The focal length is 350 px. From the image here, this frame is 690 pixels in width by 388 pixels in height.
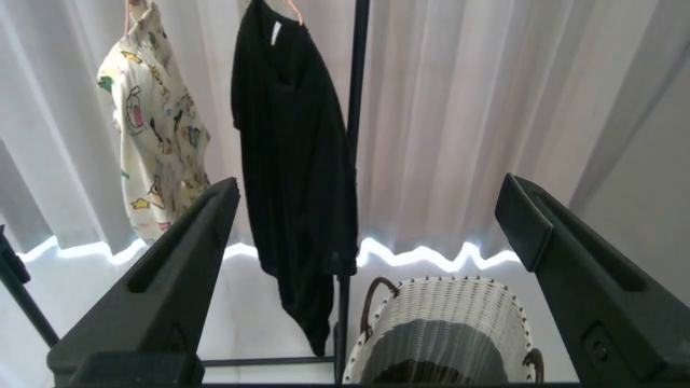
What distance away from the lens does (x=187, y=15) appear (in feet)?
3.179

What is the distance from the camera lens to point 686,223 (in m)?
0.991

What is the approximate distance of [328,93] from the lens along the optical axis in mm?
542

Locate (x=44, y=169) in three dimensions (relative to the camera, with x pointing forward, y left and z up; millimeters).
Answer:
(1208, 1059, 77)

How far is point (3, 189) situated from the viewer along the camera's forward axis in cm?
124.7

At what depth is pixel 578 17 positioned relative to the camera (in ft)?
3.157

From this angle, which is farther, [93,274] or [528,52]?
[93,274]

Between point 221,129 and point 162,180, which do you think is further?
point 221,129

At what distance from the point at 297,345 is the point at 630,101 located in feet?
4.473

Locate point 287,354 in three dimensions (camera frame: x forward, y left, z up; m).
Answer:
(1.147, 0.187, -0.541)

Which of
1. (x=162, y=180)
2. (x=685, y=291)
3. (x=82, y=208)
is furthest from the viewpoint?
(x=82, y=208)

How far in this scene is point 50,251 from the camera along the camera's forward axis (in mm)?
1380

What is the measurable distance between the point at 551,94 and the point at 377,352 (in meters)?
0.936

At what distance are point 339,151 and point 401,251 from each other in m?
0.919

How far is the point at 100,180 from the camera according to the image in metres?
1.257

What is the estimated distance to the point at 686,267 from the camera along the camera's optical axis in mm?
981

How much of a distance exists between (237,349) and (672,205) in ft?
4.714

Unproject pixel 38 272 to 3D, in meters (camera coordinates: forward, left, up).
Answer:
(1.304, 1.170, -0.310)

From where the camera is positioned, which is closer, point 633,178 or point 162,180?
point 162,180

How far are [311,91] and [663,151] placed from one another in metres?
1.185

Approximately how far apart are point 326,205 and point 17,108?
3.679ft

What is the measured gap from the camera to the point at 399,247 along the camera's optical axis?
1.412m

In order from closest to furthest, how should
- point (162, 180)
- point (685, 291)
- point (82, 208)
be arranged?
point (162, 180) < point (685, 291) < point (82, 208)
